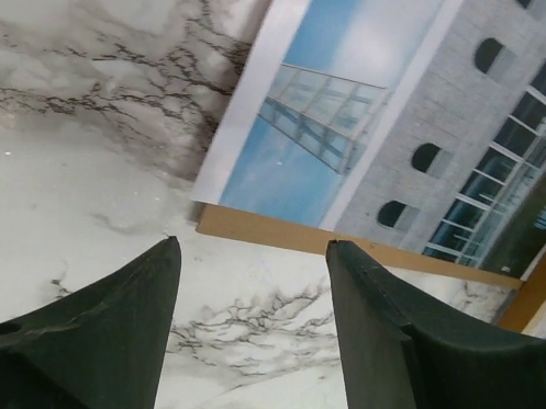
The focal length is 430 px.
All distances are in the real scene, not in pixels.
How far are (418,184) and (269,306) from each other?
11.2 cm

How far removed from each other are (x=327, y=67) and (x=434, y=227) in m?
0.134

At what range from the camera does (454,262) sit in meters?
0.294

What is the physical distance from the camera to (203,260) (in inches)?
8.73

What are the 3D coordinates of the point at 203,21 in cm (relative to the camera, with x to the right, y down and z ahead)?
(-2.7, -7.0, 16.3)

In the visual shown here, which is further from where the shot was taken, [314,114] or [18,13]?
[314,114]

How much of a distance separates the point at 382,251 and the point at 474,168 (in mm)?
74

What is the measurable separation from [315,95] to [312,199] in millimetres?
54

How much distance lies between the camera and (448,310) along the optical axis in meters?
0.087

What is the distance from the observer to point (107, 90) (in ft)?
0.537

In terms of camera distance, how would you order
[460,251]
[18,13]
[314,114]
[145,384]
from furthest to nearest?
[460,251] > [314,114] > [18,13] > [145,384]

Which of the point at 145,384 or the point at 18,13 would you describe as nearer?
the point at 145,384

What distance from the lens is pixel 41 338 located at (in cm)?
6.7

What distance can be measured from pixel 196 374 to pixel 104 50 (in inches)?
7.60

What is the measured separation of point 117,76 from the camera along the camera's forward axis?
0.533 feet

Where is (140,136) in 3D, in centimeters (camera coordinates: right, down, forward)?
(-5.5, -2.8, 17.7)

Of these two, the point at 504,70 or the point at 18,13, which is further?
the point at 504,70

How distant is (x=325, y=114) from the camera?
0.198 metres

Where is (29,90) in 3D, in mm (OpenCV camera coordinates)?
(-88, -41, 154)

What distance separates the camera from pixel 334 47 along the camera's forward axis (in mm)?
184

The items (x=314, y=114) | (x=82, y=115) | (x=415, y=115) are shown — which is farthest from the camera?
(x=415, y=115)

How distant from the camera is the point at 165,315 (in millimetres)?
119
